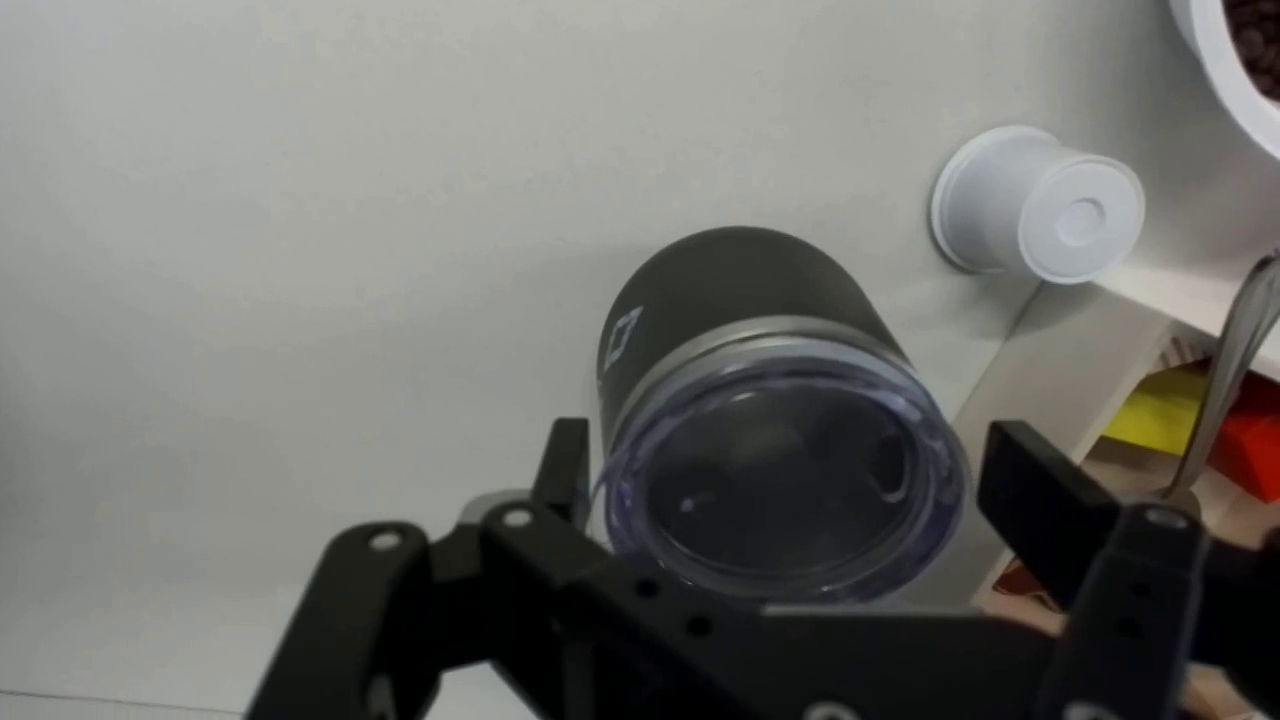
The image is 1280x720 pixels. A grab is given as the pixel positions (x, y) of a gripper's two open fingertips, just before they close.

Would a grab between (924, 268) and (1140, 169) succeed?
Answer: Yes

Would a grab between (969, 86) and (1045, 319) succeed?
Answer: No

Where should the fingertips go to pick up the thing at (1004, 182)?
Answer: [[926, 261], [1122, 134]]

